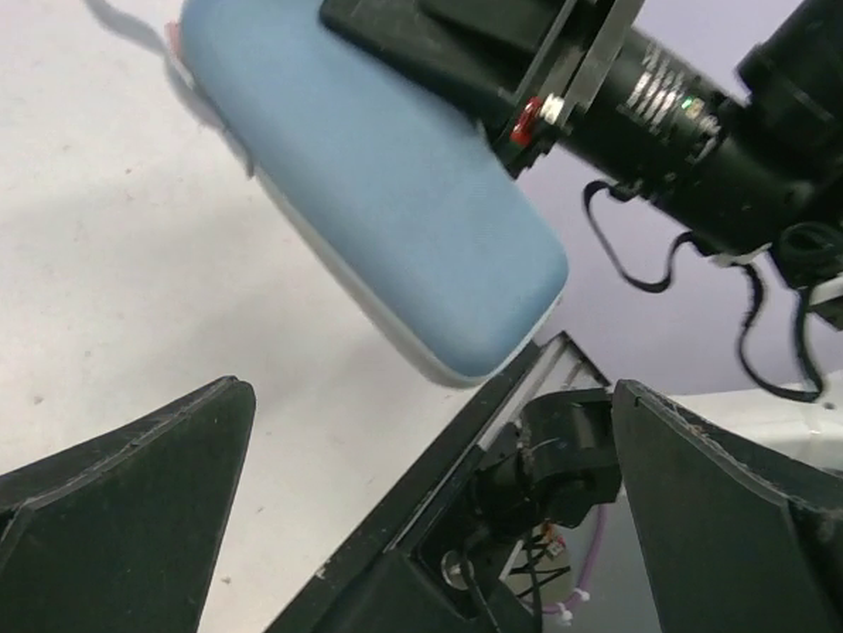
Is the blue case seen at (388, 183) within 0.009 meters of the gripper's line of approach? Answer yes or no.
no
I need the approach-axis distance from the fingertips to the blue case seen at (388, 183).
0.092 meters
